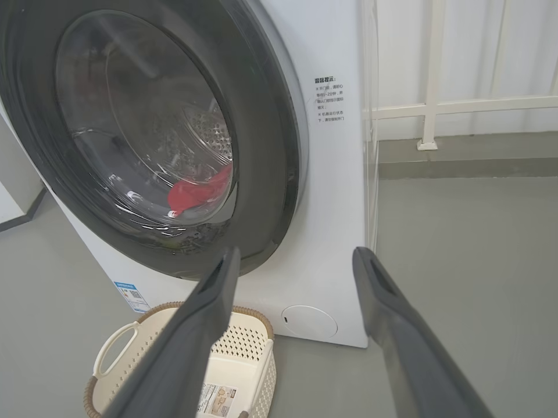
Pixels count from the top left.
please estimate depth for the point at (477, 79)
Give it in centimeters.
89.8 centimeters
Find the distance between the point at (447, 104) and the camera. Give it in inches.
36.9 inches
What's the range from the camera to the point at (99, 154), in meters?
0.472 meters
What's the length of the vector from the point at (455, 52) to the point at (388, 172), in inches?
17.0 inches
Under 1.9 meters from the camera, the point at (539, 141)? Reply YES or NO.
YES
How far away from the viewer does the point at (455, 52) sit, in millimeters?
877 millimeters
